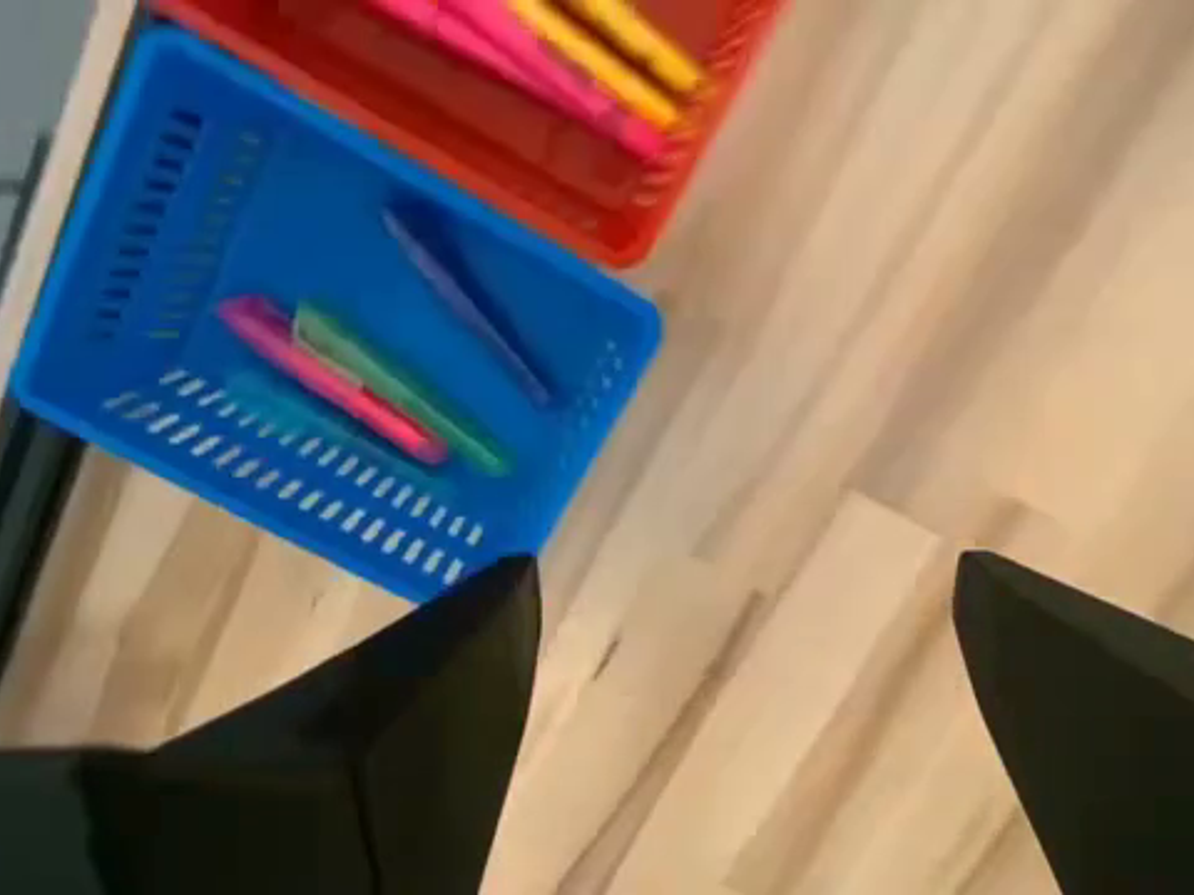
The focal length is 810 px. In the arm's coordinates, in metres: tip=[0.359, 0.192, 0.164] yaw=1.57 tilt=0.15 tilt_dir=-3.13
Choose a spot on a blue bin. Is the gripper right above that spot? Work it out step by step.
Blue bin: at (332, 374)
Spot straight below the gripper: (715, 409)
Error right in the image: about -0.127 m
Error up in the image: about 0.016 m
Image right, in the arm's axes = (cos(yaw), sin(yaw)) = (cos(1.57), sin(1.57)) = (0.001, 1.000)
Image up, in the arm's axes = (-sin(yaw), cos(yaw)) = (-1.000, 0.001)
Move = error right * image right + error up * image up = -0.127 * (0.001, 1.000) + 0.016 * (-1.000, 0.001) = (-0.016, -0.127) m
New position = tip + move = (0.359, 0.192) + (-0.016, -0.127) = (0.343, 0.065) m
Length of the move = sqrt((-0.016)^2 + (-0.127)^2) = 0.128 m
Lined up (within 0.02 m)? 0.128 >= 0.02, so no
